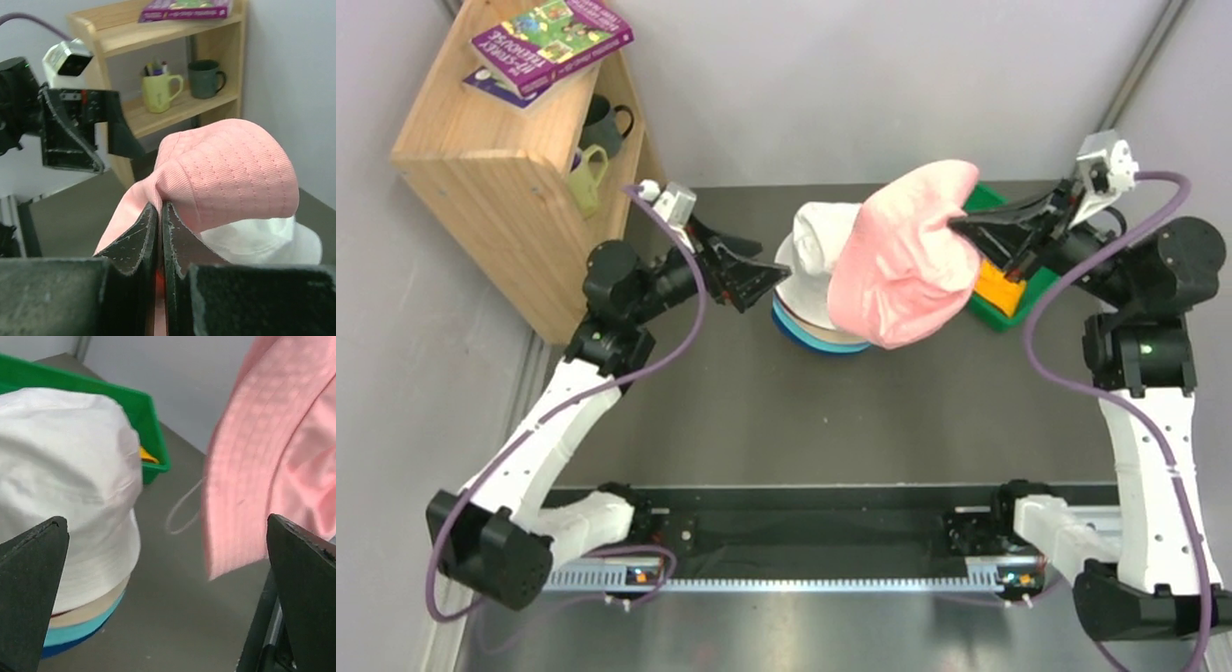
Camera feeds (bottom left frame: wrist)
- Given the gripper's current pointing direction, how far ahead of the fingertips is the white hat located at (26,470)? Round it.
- 9 centimeters along the approach axis.
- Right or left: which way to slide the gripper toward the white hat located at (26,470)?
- Going by the photo, left.
